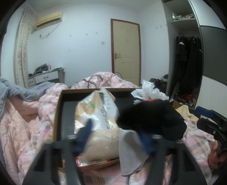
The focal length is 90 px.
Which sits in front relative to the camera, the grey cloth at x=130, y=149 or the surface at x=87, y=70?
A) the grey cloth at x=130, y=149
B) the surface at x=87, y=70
A) the grey cloth at x=130, y=149
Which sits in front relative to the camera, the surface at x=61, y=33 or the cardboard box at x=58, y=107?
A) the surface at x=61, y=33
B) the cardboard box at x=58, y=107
B) the cardboard box at x=58, y=107
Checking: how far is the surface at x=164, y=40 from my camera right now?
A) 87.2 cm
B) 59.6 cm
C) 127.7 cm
C) 127.7 cm
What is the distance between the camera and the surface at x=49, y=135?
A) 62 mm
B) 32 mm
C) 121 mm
C) 121 mm
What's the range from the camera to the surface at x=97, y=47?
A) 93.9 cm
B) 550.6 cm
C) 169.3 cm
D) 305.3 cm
C) 169.3 cm
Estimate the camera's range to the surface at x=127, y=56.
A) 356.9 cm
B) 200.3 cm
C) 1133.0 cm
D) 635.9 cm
B) 200.3 cm
